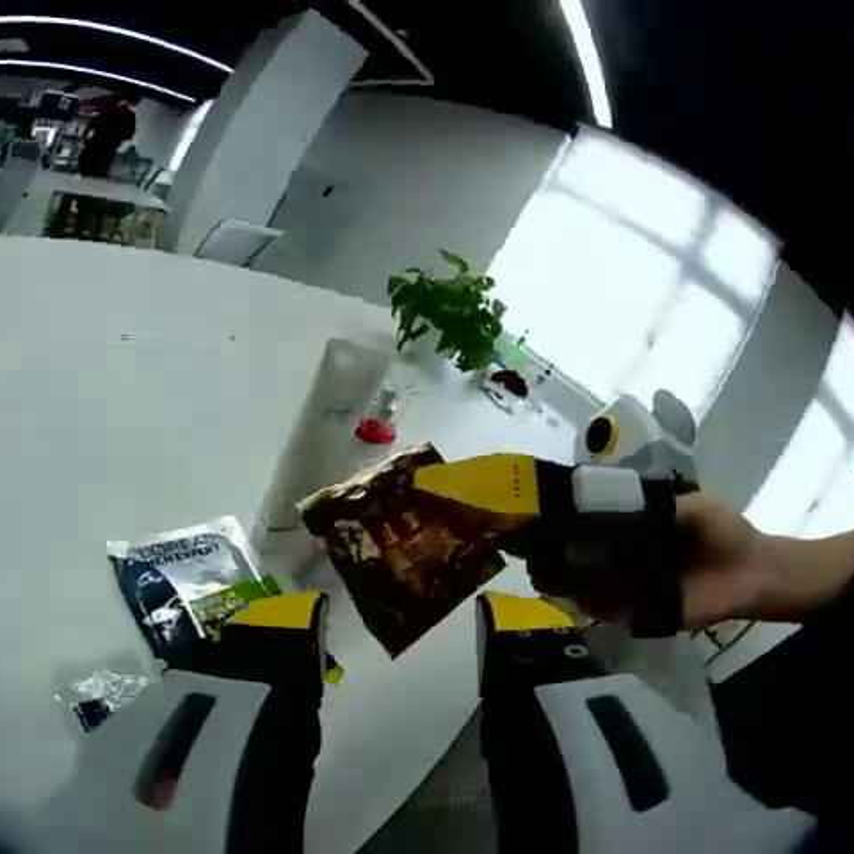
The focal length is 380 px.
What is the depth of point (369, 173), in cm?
275.3
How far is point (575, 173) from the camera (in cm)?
204.5
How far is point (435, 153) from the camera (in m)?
2.482
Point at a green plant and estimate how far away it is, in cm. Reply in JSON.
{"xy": [452, 306], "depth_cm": 98.4}
